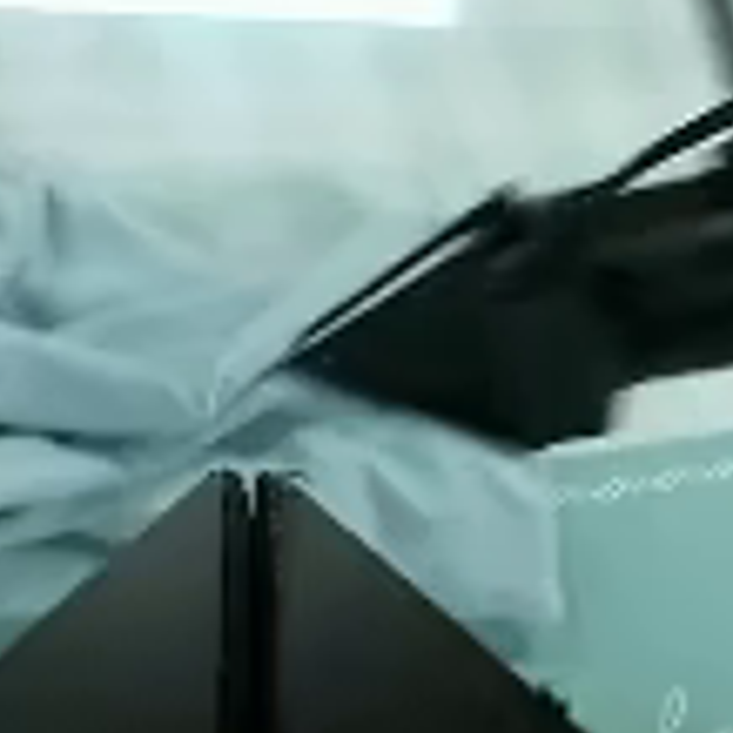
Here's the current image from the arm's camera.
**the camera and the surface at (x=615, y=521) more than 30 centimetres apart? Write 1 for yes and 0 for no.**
1

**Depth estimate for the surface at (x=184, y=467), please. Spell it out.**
Sixty-three centimetres

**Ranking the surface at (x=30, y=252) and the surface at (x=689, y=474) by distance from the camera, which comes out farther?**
The surface at (x=689, y=474)

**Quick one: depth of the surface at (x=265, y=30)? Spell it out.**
Seventy-four centimetres

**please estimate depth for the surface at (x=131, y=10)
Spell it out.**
Seventy-one centimetres

